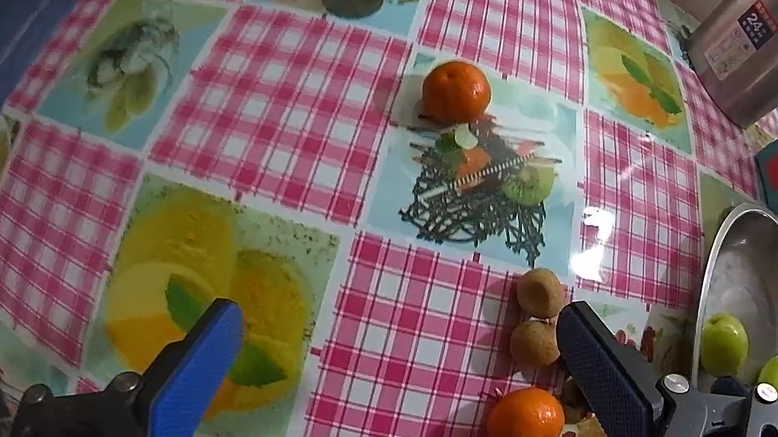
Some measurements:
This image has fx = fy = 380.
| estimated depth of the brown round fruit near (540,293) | 165 millimetres |
